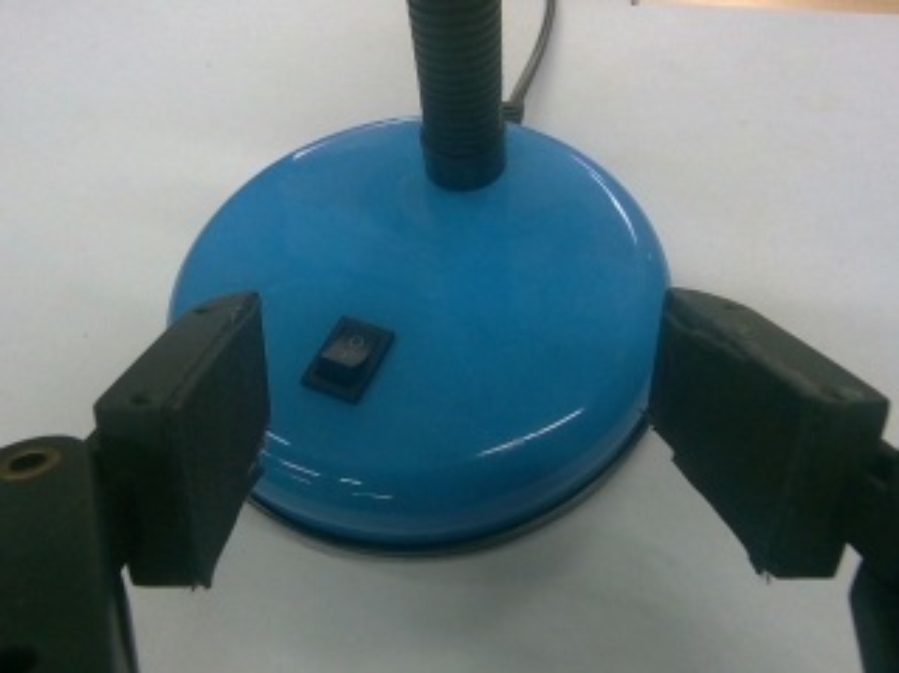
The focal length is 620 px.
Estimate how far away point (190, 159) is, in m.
0.24
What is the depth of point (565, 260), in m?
0.16
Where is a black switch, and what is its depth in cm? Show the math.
Location: (339, 373)
Opposite edges: (324, 344), (373, 372)
Apparent span = √((373 − 324)² + (372 − 344)²) = 56 px
Real span ≈ 1.4 cm
Depth = focal length × real span ÷ apparent span = 620 × 1.4 ÷ 56 = 15.5 cm
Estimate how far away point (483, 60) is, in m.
0.15
